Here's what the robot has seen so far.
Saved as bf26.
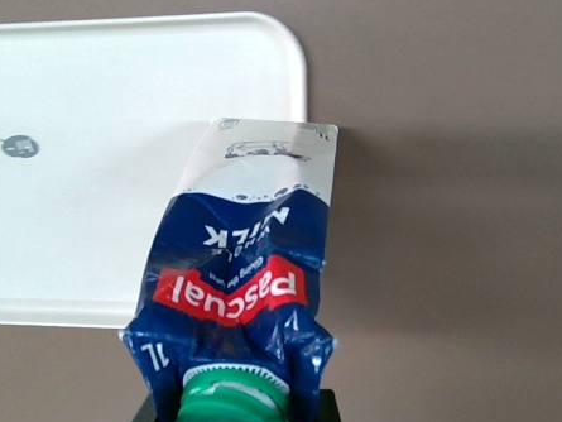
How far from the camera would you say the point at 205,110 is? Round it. The depth is 32 cm.
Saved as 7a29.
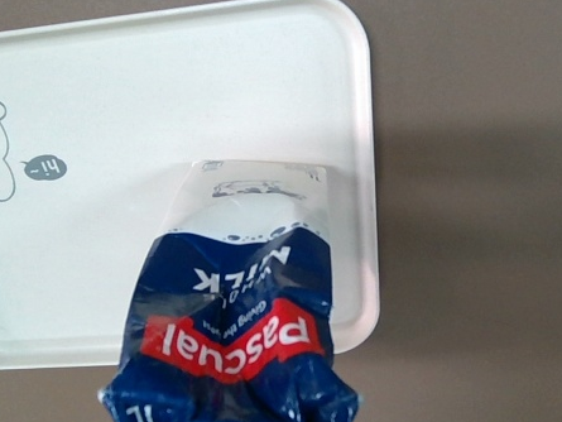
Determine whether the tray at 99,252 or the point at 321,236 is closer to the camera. The point at 321,236 is nearer.
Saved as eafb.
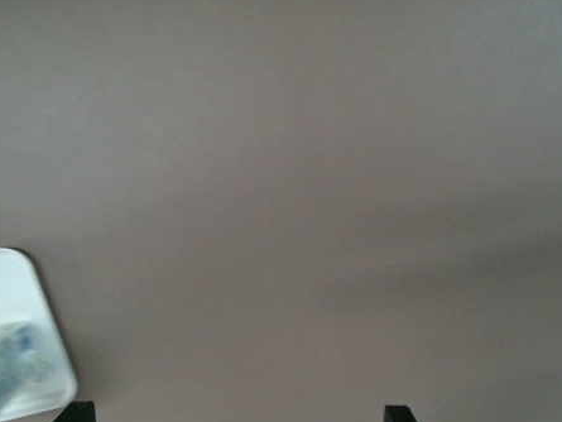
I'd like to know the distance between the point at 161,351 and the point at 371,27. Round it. My estimate is 47 cm.
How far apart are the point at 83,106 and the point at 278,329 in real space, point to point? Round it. ~36 cm
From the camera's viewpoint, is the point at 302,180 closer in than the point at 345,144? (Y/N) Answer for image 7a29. Y.
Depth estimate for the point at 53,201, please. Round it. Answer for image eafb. Around 60 cm.
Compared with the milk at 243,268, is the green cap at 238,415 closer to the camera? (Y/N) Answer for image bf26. Y.
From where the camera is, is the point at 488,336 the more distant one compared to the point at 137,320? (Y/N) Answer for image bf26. Y.
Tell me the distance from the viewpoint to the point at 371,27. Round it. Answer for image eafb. It's about 57 cm away.
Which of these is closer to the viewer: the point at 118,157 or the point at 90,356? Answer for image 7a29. The nearer one is the point at 118,157.
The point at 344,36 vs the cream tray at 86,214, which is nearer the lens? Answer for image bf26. Looks like the point at 344,36.
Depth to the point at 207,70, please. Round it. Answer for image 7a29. I'd say 28 cm.
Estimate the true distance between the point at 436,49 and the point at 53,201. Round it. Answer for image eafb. roughly 49 cm
